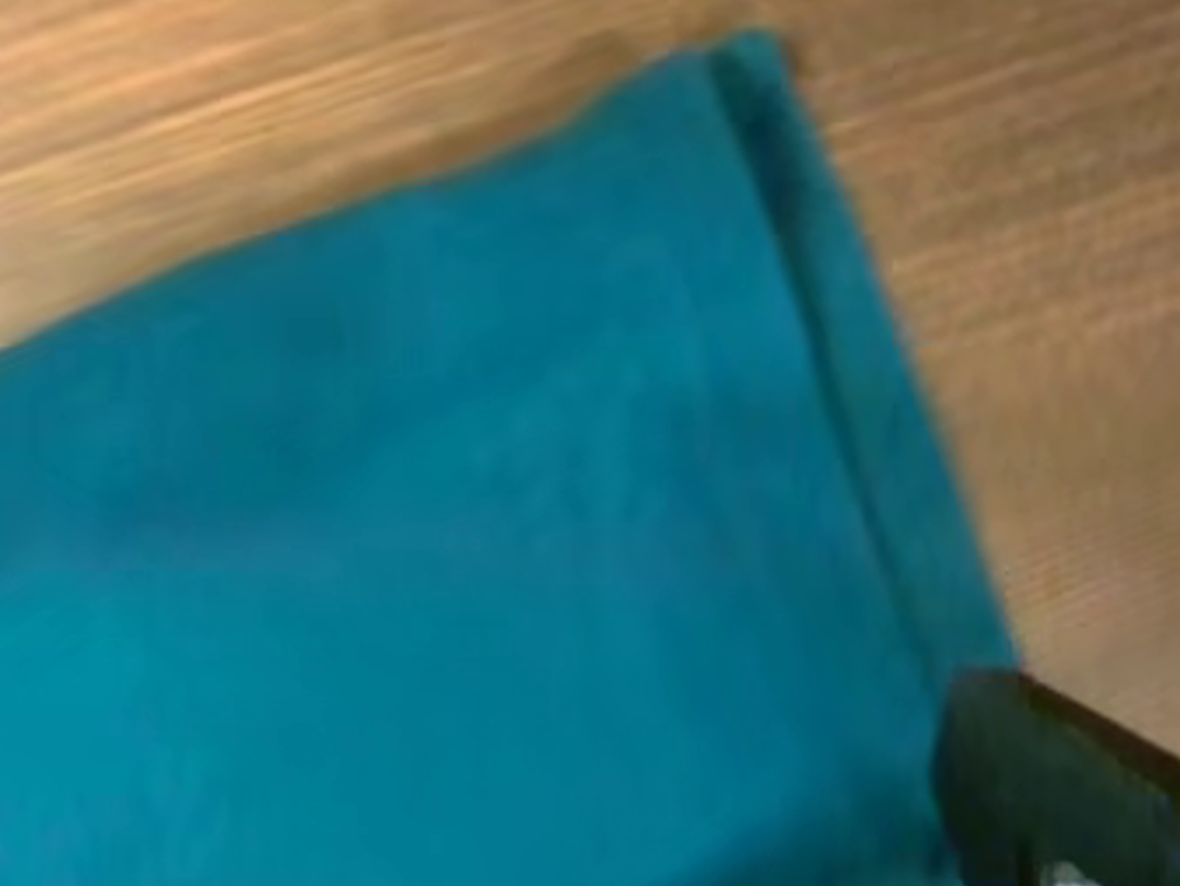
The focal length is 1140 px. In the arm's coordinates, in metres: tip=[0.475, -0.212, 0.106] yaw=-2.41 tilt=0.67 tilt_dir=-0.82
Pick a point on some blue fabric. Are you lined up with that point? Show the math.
Blue fabric: pixel (400, 590)
Where the gripper would land if lowered vertically: (446, 641)
Error right in the image ≈ -0.009 m
Error up in the image ≈ 0.009 m
Image right, in the arm's axes = (cos(yaw), sin(yaw)) = (cos(-2.41), sin(-2.41)) = (-0.744, -0.668)
Image up, in the arm's axes = (-sin(yaw), cos(yaw)) = (0.668, -0.744)
Move = error right × image right + error up × image up = -0.009 × (-0.744, -0.668) + 0.009 × (0.668, -0.744) = (0.013, -0.001) m
Target = tip + move = (0.475, -0.212) + (0.013, -0.001) = (0.488, -0.213) m
Length of the move = √(0.013² + (-0.001)²) = 0.013 m
Lined up (within 0.02 m)? 0.013 < 0.02, so yes
